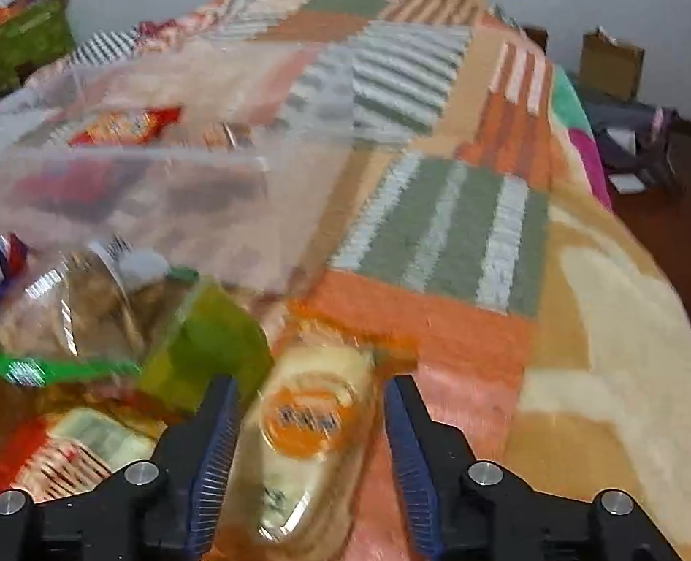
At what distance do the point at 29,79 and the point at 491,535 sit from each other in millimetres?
1448

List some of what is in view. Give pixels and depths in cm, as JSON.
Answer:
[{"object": "yellow pastry packet", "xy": [307, 438], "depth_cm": 12.9}]

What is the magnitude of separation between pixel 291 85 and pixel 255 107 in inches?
1.45

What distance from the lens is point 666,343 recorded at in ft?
0.62

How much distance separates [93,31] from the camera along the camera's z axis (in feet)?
4.83

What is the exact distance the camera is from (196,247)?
198 millimetres

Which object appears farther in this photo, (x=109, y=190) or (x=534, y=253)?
(x=534, y=253)

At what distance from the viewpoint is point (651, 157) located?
1150mm

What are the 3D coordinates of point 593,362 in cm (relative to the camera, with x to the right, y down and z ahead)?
(10.4, 3.4, 16.6)

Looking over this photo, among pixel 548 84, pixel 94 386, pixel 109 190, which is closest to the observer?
pixel 94 386

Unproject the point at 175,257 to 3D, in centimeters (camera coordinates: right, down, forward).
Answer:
(-8.2, -1.1, 20.7)

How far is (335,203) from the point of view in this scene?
25.5 cm

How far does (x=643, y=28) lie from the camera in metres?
1.22

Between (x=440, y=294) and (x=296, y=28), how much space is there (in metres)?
0.41

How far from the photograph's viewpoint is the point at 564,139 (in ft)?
1.28

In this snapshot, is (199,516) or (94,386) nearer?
(199,516)

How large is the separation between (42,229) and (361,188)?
19.2 cm

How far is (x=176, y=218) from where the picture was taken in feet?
0.62
